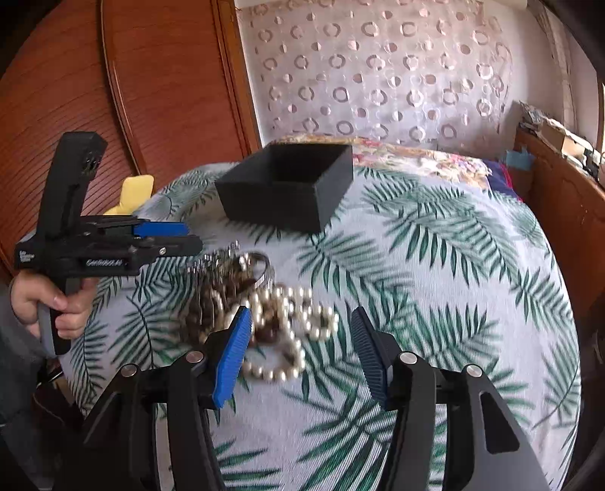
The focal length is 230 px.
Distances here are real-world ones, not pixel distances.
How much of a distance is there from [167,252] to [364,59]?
6.788ft

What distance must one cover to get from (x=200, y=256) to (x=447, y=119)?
6.812 feet

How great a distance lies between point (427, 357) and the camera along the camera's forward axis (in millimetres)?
127

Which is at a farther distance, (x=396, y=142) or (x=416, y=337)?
(x=396, y=142)

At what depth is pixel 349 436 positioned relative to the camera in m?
0.102

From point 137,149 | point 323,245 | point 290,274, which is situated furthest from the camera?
point 137,149

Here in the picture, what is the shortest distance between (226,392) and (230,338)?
2.5 centimetres

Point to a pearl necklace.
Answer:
[291, 332]

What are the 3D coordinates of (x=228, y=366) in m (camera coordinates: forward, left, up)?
(0.075, 0.027, -0.041)

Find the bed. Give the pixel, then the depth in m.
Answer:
[416,162], 1.012 m

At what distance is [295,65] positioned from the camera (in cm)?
157.0

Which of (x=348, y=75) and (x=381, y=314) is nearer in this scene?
(x=381, y=314)

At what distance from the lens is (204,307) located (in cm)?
16.6

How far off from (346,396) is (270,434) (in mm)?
52

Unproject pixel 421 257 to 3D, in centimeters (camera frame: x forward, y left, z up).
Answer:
(19.2, -10.9, -0.2)

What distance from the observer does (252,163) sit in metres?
0.294

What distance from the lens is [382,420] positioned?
0.343ft

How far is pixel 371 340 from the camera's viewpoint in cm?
8.5

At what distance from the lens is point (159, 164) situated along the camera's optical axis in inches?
32.75
